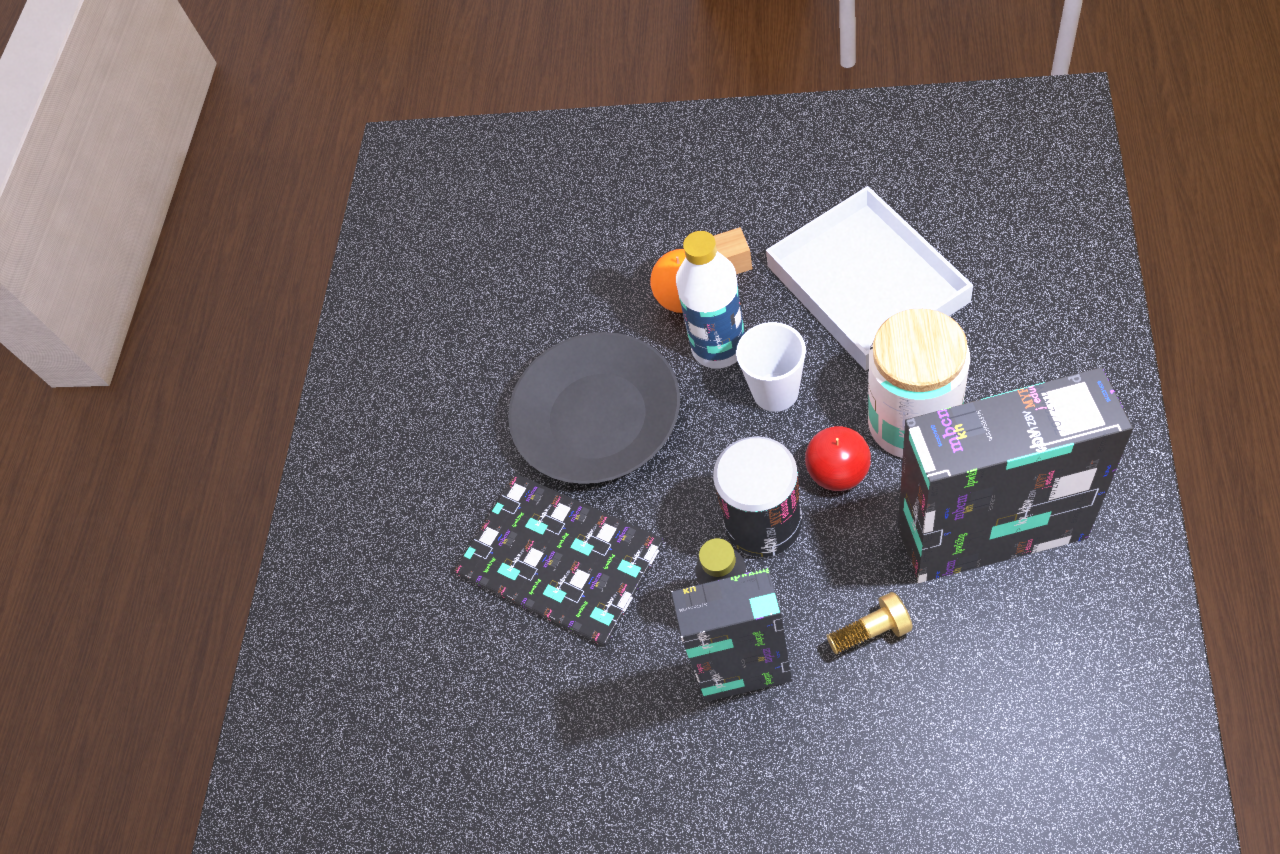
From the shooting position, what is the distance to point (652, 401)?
1.205m

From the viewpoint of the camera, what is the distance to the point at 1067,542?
41.92 inches

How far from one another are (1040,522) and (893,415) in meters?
0.158

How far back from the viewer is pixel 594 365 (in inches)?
48.76

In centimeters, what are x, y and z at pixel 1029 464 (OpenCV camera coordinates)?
(30.0, 2.9, 90.6)

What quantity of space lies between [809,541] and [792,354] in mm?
188

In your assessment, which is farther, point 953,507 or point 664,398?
point 664,398

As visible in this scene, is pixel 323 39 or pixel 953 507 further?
pixel 323 39

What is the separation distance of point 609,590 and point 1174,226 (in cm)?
130.9

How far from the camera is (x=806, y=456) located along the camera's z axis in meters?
1.113

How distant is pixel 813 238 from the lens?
127.8cm

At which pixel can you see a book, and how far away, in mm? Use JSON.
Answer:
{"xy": [560, 558], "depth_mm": 1134}

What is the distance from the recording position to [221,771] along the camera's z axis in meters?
1.093

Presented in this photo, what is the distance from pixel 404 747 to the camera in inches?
42.37

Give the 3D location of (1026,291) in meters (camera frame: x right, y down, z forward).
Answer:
(0.397, -0.139, 1.207)

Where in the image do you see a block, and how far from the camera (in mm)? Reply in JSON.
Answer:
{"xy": [734, 249], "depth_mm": 1252}

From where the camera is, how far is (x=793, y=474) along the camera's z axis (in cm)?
102.7

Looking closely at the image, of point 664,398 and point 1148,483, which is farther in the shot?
point 664,398

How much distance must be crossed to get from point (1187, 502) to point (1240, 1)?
3.388 ft
